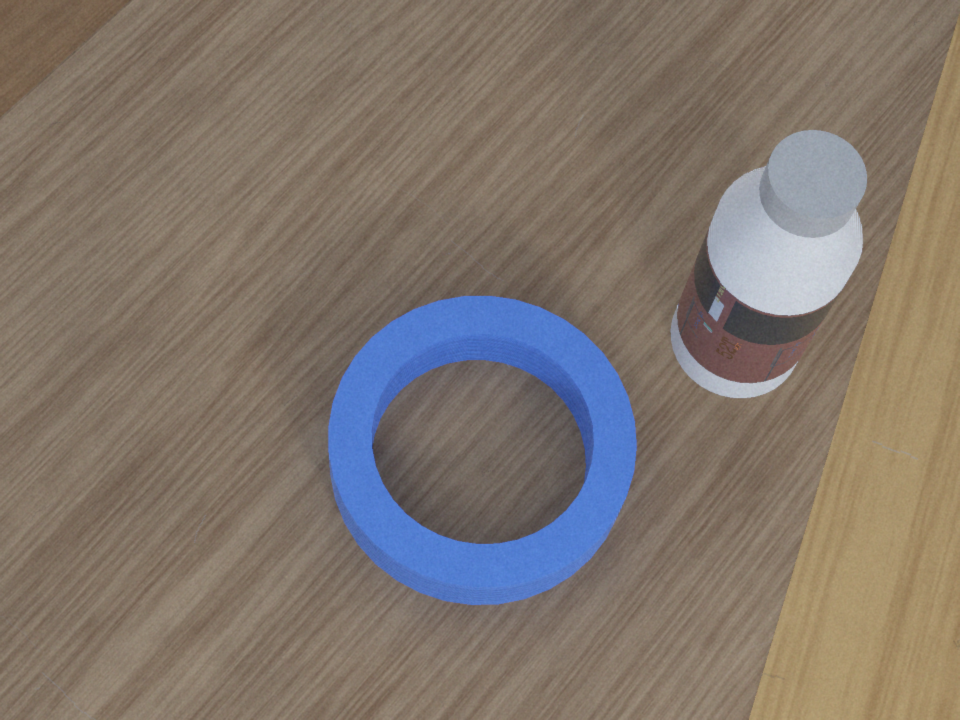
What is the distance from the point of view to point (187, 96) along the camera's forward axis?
0.660 m

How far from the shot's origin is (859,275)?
0.648 metres

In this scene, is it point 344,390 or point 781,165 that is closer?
point 781,165

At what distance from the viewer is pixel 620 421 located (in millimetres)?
594

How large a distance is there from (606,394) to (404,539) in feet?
0.285

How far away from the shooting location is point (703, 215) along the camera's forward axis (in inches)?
25.72

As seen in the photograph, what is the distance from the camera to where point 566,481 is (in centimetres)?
61.0

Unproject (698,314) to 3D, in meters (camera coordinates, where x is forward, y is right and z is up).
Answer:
(0.590, 0.075, 0.016)

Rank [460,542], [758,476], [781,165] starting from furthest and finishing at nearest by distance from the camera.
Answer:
[758,476], [460,542], [781,165]

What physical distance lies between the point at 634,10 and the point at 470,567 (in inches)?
9.66

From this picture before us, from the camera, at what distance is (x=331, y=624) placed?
586 mm

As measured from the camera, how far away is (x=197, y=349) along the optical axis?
0.621 meters

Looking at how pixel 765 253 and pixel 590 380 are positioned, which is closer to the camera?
pixel 765 253

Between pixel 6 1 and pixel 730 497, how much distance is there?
49.56 inches

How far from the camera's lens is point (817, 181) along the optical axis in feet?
1.698

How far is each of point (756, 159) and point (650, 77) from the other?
0.053m

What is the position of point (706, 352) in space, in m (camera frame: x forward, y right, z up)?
(0.603, 0.079, 0.003)
